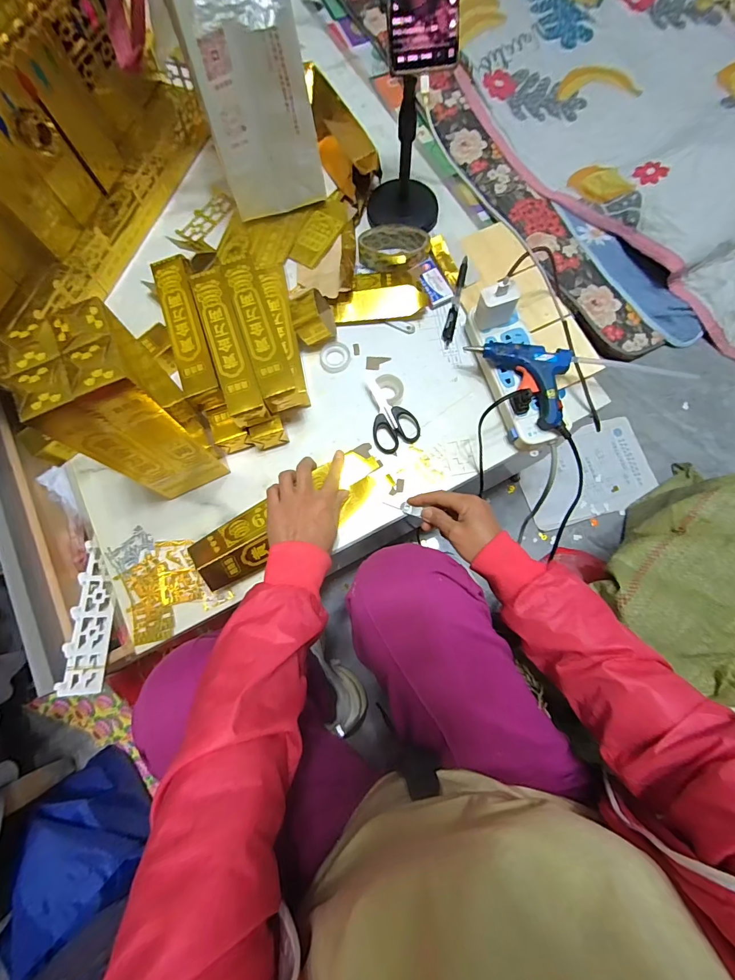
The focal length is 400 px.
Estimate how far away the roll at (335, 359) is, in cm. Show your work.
Endpoints: (335, 341), (335, 373)
Actual size ≈ 4.6 cm
Size in pixels = 373 − 341 = 32 px
Depth = focal length × actual size ÷ size in pixels = 400 × 4.6 ÷ 32 = 57.5 cm
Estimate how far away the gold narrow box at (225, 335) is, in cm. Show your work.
Endpoints: (201, 271), (252, 423)
Actual size ≈ 20.2 cm
Size in pixels = √((252 − 201)² + (423 − 271)²) = 160 px
Depth = focal length × actual size ÷ size in pixels = 400 × 20.2 ÷ 160 = 50.5 cm
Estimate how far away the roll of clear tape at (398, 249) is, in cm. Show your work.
Endpoints: (358, 249), (430, 249)
Actual size ≈ 10.7 cm
Size in pixels = 430 − 358 = 72 px
Depth = focal length × actual size ÷ size in pixels = 400 × 10.7 ÷ 72 = 59.4 cm
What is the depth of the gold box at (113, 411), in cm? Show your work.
Endpoints: (30, 323), (183, 494)
Actual size ≈ 24.8 cm
Size in pixels = √((183 − 30)² + (494 − 323)²) = 229 px
Depth = focal length × actual size ÷ size in pixels = 400 × 24.8 ÷ 229 = 43.3 cm
